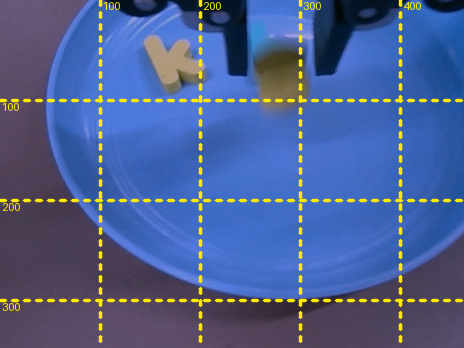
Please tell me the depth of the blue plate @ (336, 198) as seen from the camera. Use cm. 18.6 centimetres
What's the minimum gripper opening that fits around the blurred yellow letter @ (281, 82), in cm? 1.7 centimetres
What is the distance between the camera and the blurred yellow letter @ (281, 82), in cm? 14.2 centimetres
